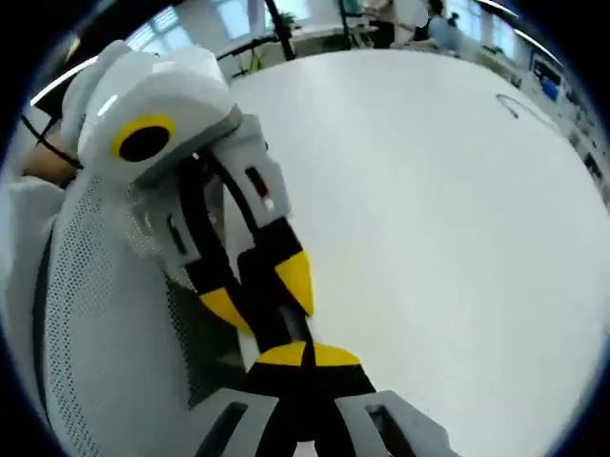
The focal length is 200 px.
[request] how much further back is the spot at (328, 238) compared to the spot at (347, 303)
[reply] About 1.0 inches.
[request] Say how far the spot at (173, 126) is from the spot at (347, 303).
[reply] About 5.8 inches.
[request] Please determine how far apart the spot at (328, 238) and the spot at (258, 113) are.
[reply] About 10.8 inches.
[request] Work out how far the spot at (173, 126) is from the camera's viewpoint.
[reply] About 2.1 inches.
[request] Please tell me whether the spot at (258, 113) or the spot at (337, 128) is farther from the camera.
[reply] The spot at (258, 113).
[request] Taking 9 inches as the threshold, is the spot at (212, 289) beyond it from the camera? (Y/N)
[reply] N.
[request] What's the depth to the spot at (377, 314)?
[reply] About 5.3 inches.
